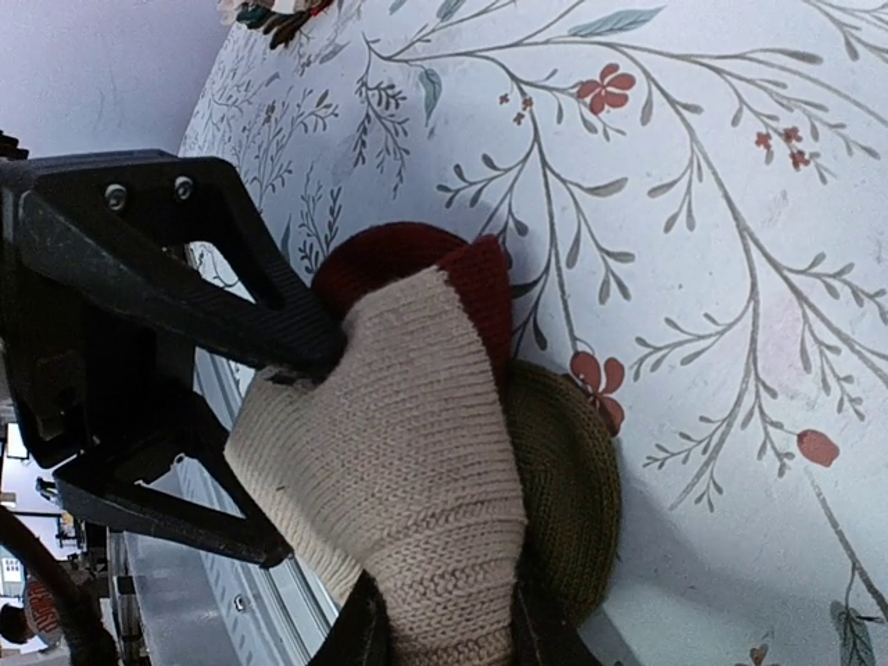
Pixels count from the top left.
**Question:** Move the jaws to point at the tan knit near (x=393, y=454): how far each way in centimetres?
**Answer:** Roughly 1.0 cm to the left and 3.5 cm up.

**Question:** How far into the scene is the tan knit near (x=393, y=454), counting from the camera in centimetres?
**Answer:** I'd say 7.8 cm.

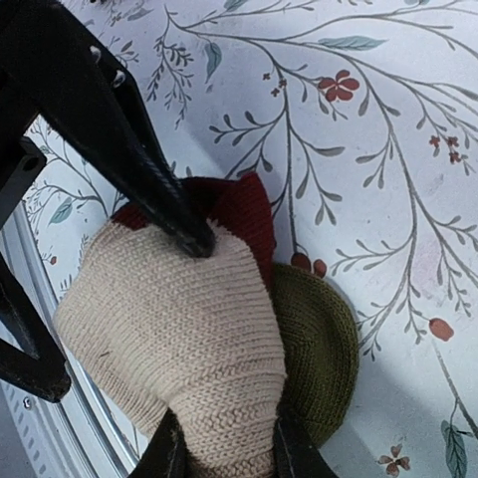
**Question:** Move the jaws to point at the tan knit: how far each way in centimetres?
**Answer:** Roughly 1.6 cm to the left and 3.3 cm up.

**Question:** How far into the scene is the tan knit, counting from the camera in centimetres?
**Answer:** I'd say 8.0 cm.

